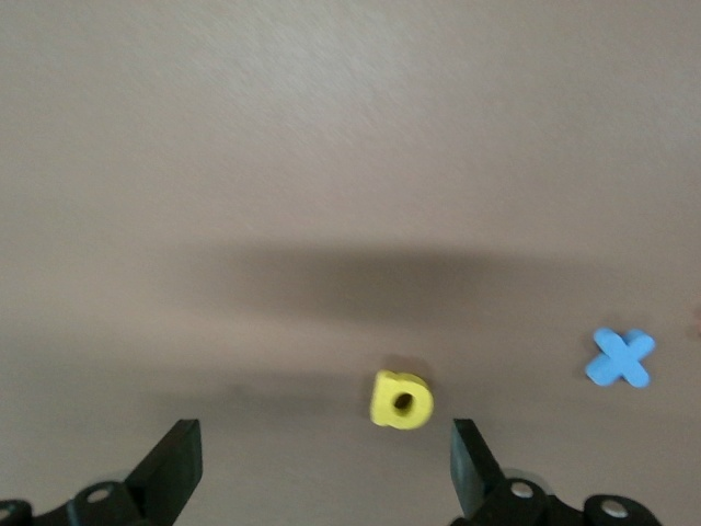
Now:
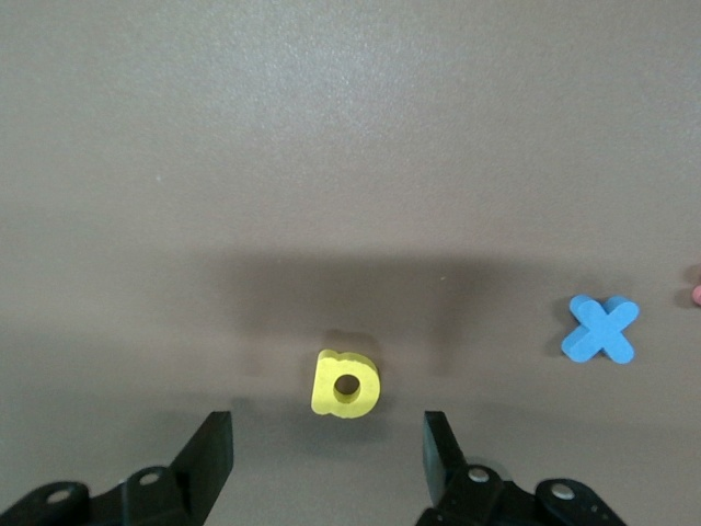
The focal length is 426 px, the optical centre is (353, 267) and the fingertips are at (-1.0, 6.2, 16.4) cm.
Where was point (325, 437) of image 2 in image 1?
[382, 445]
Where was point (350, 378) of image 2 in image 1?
[405, 395]
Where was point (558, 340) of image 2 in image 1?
[583, 365]
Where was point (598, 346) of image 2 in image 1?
[618, 372]
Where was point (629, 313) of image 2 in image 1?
[646, 346]
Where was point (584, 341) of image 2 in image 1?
[606, 367]
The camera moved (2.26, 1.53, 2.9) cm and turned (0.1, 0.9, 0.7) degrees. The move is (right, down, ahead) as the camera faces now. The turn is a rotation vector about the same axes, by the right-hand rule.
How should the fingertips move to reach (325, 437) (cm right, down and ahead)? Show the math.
Match in image 1: (382, 445)
Lens distortion: small
Without the rotation = (382, 445) rotated by (-0.1, -0.9, -0.7) degrees = (377, 445)
Shift in x = 377 - 325 = 52 px
Pixels from centre = 377 - 353 = 24 px
Depth = (focal length * move right - pixels from centre * move ahead) / shift = (426 * 2.26 - 24 * 2.9) / 52 = (962.76 - 69.6) / 52 = 893.16 / 52 = 17.2 cm
Right of the camera = (x - centre x) * depth / focal length = (325 - 353) * 17.2 / 426 = -1.1 cm
Down from the camera = (y - centre y) * depth / focal length = (437 - 267) * 17.2 / 426 = 6.9 cm
Offset = (right, down, depth) - fingertips = (-1.1, 6.9, 17.2) - (-1.0, 6.2, 16.4) = (-0.1, 0.7, 0.8) cm
Is that point where the fingertips would close? maybe
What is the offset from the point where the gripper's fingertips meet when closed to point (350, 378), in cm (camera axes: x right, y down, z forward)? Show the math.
Match in image 1: (405, 395)
Lens distortion: small
Without the rotation = (405, 395) rotated by (-0.1, -0.9, -0.7) degrees = (400, 395)
Shift in x = 400 - 350 = 50 px
Pixels from centre = 400 - 353 = 47 px
Depth = (focal length * move right - pixels from centre * move ahead) / shift = (426 * 2.26 - 47 * 2.9) / 50 = (962.76 - 136.3) / 50 = 826.46 / 50 = 16.5 cm
Right of the camera = (x - centre x) * depth / focal length = (350 - 353) * 16.5 / 426 = -0.1 cm
Down from the camera = (y - centre y) * depth / focal length = (378 - 267) * 16.5 / 426 = 4.3 cm
Offset = (right, down, depth) - fingertips = (-0.1, 4.3, 16.5) - (-1.0, 6.2, 16.4) = (0.9, -1.9, 0.1) cm
Is that point where the fingertips would close? no
